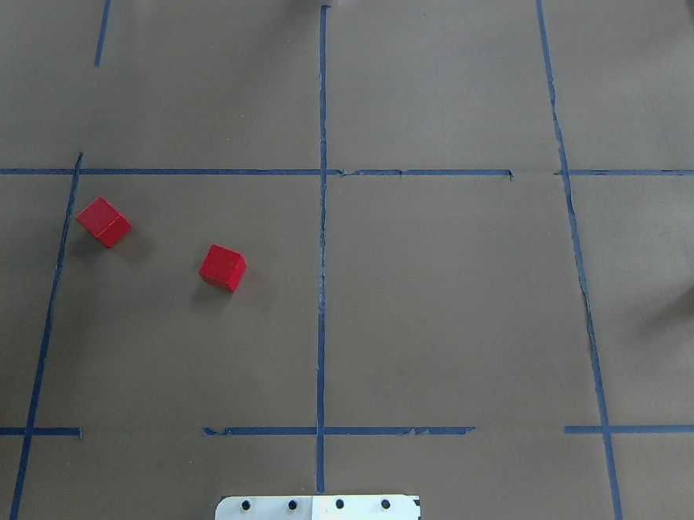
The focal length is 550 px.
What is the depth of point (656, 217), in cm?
87.3
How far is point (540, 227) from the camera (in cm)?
86.5
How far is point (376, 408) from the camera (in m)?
0.767
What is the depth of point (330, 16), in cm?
101.5
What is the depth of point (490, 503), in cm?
72.7
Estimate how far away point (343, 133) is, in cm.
92.6
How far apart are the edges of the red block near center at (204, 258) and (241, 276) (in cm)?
6.2
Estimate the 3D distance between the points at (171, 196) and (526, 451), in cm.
65.1
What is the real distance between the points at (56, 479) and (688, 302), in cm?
93.7
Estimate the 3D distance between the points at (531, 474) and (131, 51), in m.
0.935
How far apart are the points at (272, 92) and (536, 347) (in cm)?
59.5
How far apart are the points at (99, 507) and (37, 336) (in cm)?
25.7
